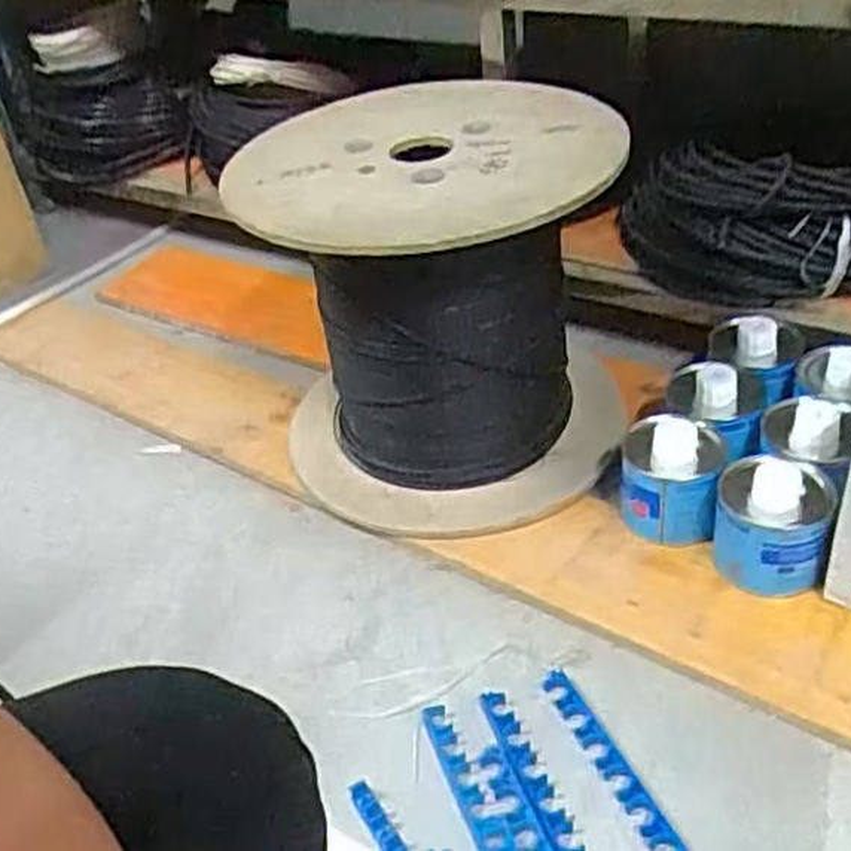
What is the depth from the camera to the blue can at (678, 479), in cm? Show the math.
Edge pixels: (672, 413), (672, 546)
Actual span across the line of sight ≈ 13.0 cm
Span in pixels = 546 - 413 = 133 px
Focal length ≈ 940 px
Depth = focal length × actual span / span in pixels = 940 × 13.0 / 133 = 91.9 cm
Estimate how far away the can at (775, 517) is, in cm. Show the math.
Edge pixels: (774, 456), (775, 598)
Actual span across the line of sight ≈ 12.9 cm
Span in pixels = √((775 - 774)² + (598 - 456)²) = 142 px
Depth = focal length × actual span / span in pixels = 940 × 12.9 / 142 = 85.4 cm
